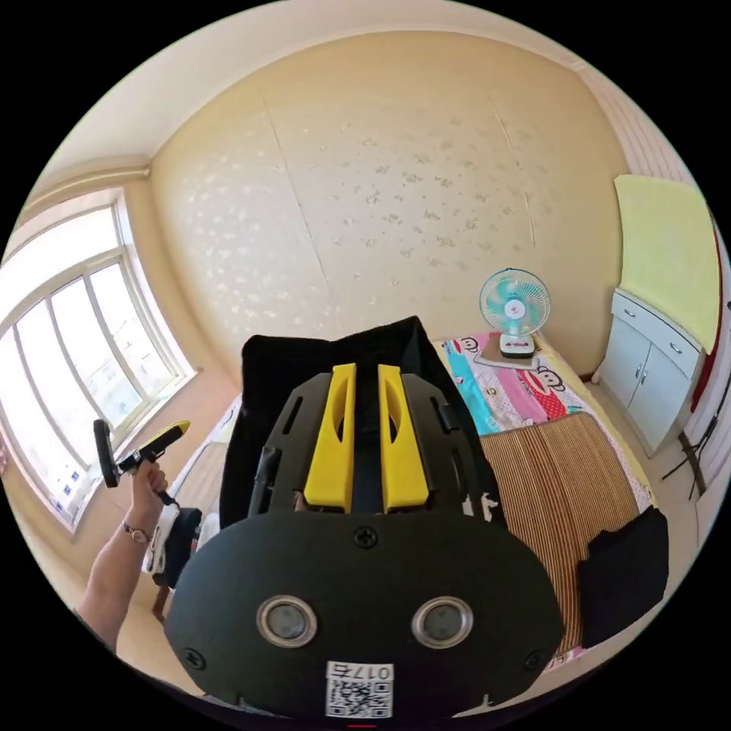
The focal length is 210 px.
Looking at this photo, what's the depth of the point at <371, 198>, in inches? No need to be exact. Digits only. 33
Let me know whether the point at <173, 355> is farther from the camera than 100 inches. No.
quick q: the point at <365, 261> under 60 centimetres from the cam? No.
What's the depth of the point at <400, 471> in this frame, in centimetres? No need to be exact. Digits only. 7
